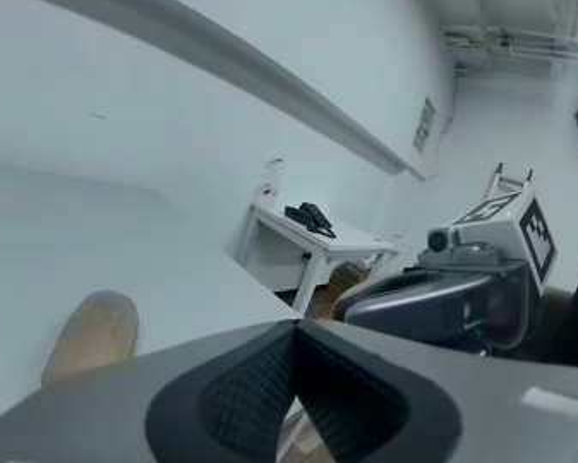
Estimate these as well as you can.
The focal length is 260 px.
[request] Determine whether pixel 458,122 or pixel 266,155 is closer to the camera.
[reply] Pixel 266,155.
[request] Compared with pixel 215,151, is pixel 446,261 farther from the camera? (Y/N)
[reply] N.
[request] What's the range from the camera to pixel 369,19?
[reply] 4.1 feet.
